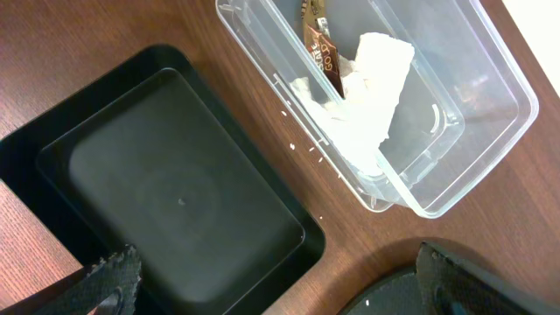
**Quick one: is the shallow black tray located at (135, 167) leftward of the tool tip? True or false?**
true

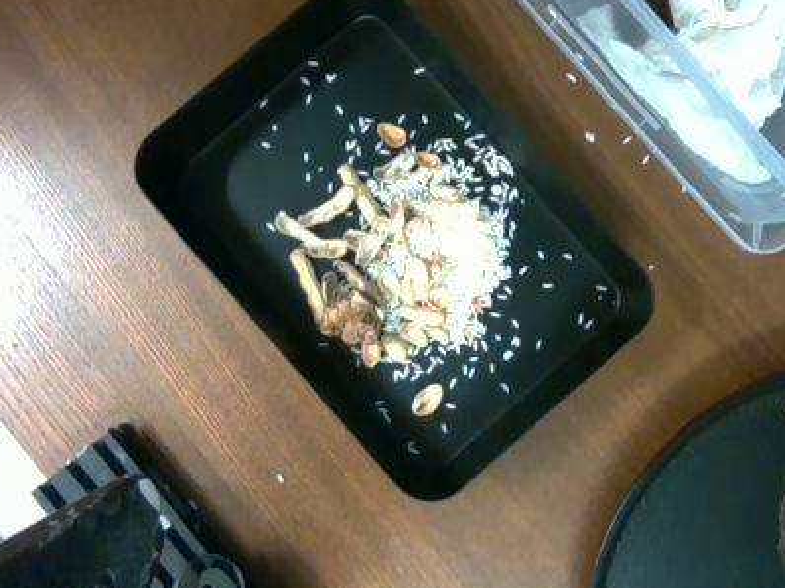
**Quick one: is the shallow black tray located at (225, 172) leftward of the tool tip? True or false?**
true

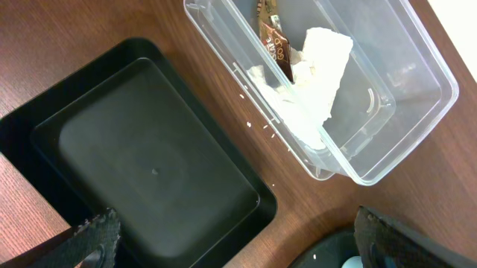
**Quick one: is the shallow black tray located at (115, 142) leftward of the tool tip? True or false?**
true

